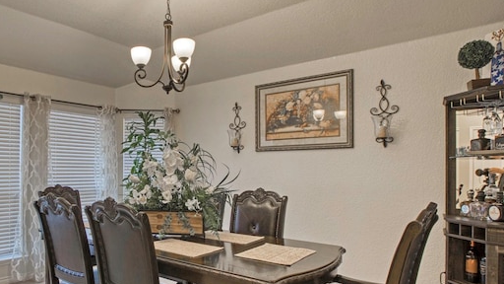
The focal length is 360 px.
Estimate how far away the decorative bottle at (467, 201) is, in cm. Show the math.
Opposite edges: (469, 189), (463, 216)
Actual span ≈ 21.0 cm
Apparent span = sqrt((469 - 463)^2 + (216 - 189)^2) = 28 px
Distance = focal length * actual span / apparent span = 360 * 21.0 / 28 = 270.0 cm
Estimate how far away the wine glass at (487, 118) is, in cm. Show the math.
Opposite edges: (486, 107), (487, 132)
Actual span ≈ 18.3 cm
Apparent span = sqrt((487 - 486)^2 + (132 - 107)^2) = 25 px
Distance = focal length * actual span / apparent span = 360 * 18.3 / 25 = 263.5 cm
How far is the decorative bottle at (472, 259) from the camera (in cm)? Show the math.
Opposite edges: (471, 241), (471, 282)
Actual span ≈ 30.5 cm
Apparent span = 282 - 241 = 41 px
Distance = focal length * actual span / apparent span = 360 * 30.5 / 41 = 267.8 cm
